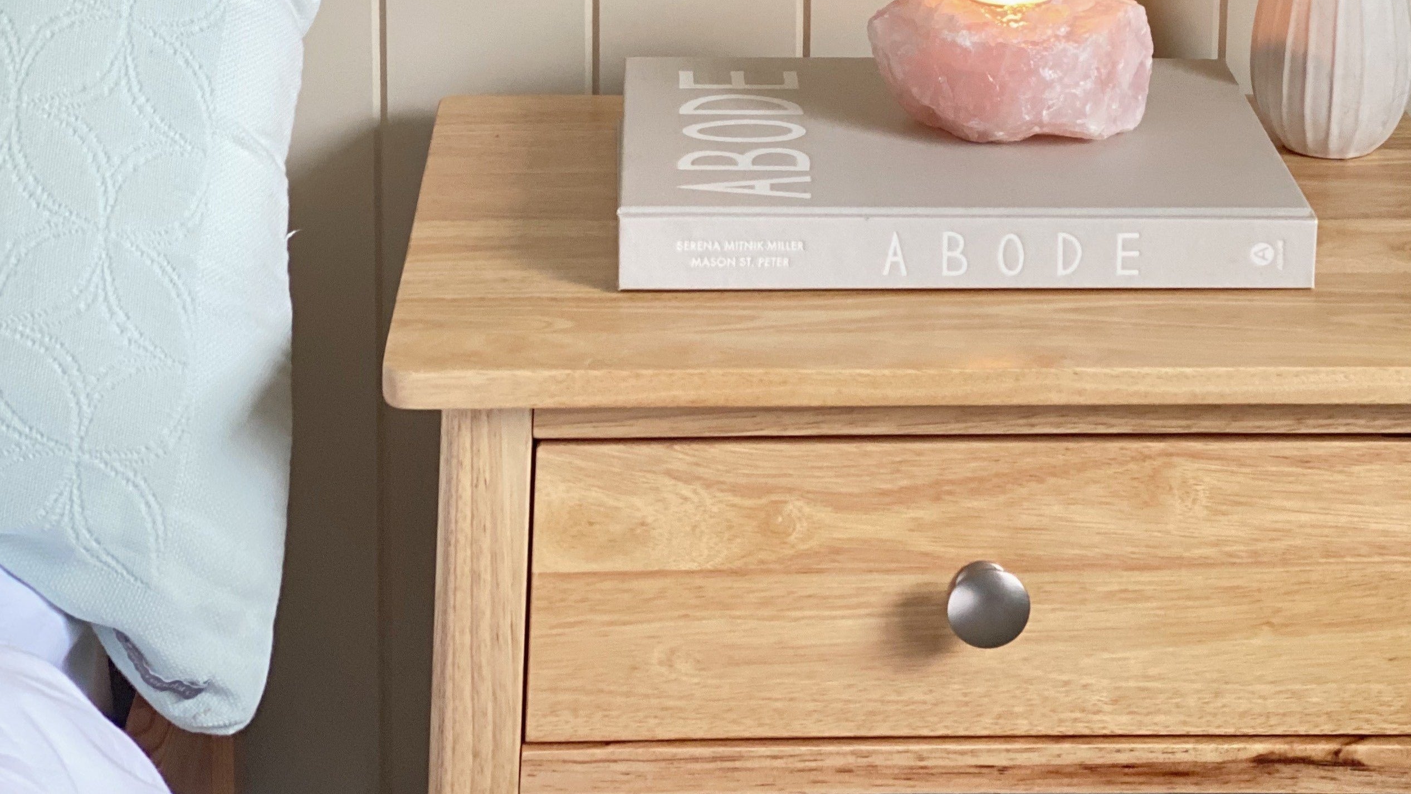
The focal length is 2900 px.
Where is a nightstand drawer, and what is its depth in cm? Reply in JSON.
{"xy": [884, 561], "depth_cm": 115.9}
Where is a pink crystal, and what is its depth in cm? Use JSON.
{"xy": [1016, 61], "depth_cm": 123.6}
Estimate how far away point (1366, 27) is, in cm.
132.2
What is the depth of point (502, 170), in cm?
132.4
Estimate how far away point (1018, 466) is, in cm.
115.7
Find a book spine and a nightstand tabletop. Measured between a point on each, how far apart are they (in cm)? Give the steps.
Book spine: pixel (966, 253), depth ≈ 118.3 cm
Nightstand tabletop: pixel (938, 349), depth ≈ 114.0 cm
Offset in the image plane ≈ 3.7 cm
Depth offset = 118.3 - 114.0 = 4.3 cm
Straight-line distance = sqrt(offset in the image plane^2 + depth offset^2) = sqrt(3.7^2 + 4.3^2) = 5.7 cm
